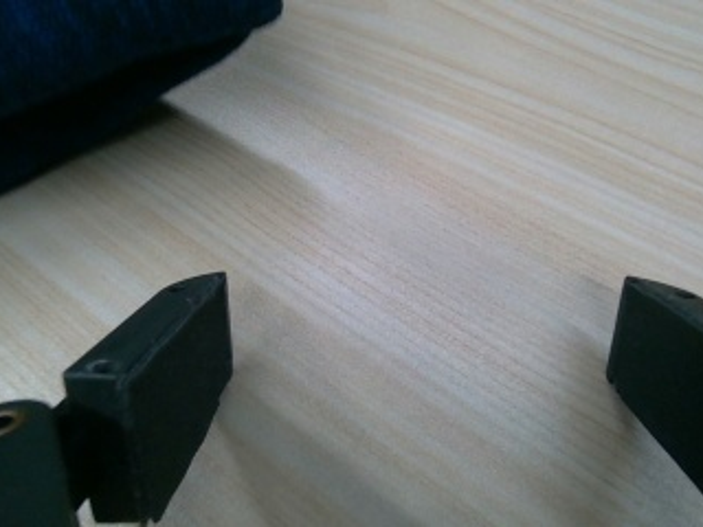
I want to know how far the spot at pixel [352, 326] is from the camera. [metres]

0.111 m

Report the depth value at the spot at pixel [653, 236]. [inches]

4.7 in

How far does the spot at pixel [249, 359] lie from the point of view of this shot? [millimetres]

108 mm

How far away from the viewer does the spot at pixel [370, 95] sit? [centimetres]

14.5 cm

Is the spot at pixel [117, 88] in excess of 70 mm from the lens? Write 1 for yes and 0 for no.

1

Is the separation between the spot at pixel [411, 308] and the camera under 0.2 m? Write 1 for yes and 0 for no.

1

